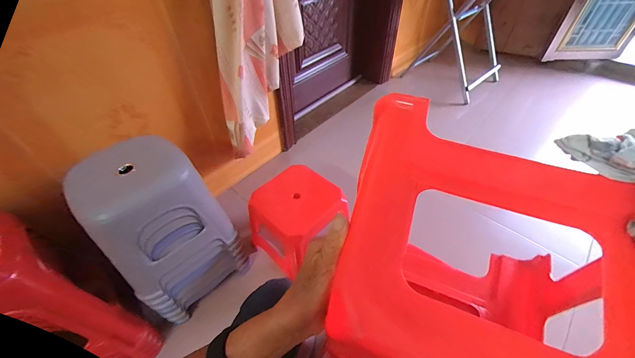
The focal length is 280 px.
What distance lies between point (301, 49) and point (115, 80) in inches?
38.10

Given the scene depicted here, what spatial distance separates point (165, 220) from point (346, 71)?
5.063 ft

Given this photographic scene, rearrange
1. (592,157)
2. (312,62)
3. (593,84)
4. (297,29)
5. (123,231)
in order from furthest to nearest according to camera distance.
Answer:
(593,84)
(312,62)
(297,29)
(123,231)
(592,157)

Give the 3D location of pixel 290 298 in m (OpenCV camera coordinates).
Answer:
(-0.026, 0.116, 0.269)

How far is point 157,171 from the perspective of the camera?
656 mm

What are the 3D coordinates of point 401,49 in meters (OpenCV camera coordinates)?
(0.561, -0.861, 1.844)

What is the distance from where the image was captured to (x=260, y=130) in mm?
1248

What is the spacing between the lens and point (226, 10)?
0.79 meters

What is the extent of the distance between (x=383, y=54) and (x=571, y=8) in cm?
117.1

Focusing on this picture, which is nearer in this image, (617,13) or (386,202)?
(386,202)

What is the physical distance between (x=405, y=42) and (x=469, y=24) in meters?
0.43

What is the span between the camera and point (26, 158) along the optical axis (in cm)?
79.7

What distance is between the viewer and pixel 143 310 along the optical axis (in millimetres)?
822

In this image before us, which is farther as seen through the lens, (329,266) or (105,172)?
(105,172)

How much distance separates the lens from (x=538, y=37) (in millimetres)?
1851

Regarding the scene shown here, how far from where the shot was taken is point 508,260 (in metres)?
0.50

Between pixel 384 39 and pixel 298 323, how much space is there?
177.9 cm

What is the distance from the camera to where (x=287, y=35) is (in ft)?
3.29

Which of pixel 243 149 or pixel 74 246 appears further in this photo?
pixel 243 149

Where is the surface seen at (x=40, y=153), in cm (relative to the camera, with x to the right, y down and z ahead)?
(-80.5, -7.5, 80.5)

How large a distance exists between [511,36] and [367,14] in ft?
3.65

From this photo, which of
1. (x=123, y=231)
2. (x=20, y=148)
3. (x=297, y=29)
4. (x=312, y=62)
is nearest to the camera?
(x=123, y=231)

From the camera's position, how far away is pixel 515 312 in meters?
0.43
